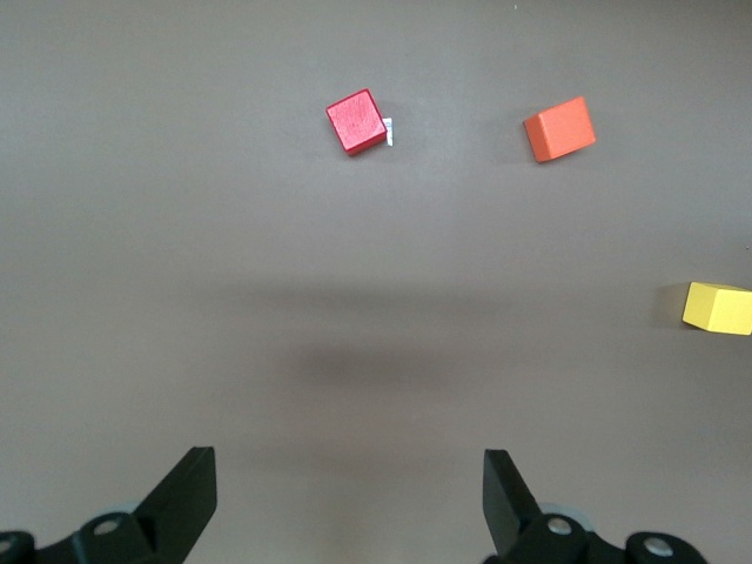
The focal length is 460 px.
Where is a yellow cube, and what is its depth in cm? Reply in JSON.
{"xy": [717, 308], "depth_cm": 50.4}
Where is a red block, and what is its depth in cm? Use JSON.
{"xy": [358, 126], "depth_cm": 46.8}
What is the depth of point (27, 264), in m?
0.546
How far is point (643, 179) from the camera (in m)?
0.524
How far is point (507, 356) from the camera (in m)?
0.566
